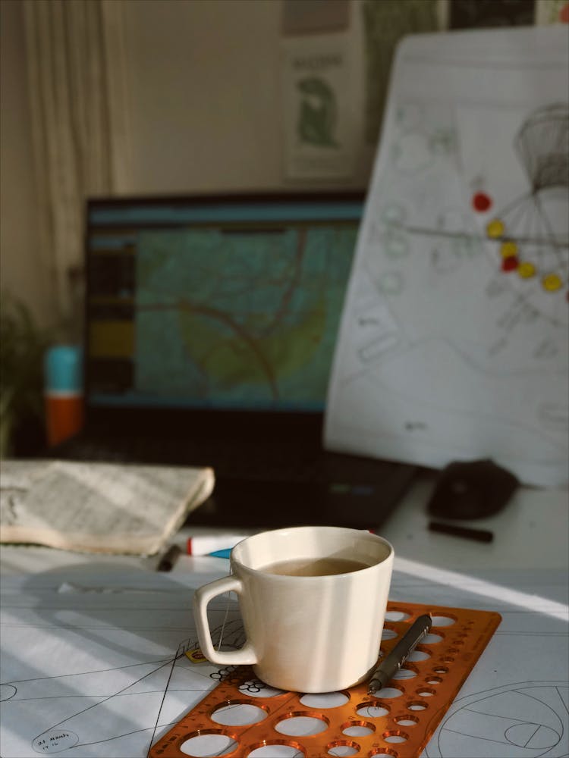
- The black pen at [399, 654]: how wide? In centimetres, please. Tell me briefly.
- I'd say 1.1 cm.
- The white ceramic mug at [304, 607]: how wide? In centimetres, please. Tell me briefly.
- I'd say 12.5 cm.
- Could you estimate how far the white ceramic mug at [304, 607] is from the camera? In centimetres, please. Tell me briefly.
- The white ceramic mug at [304, 607] sits about 76.9 cm away.
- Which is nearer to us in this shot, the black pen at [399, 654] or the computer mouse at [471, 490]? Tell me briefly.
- The black pen, I think.
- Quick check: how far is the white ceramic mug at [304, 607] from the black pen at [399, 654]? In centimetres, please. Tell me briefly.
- Approximately 8.1 cm.
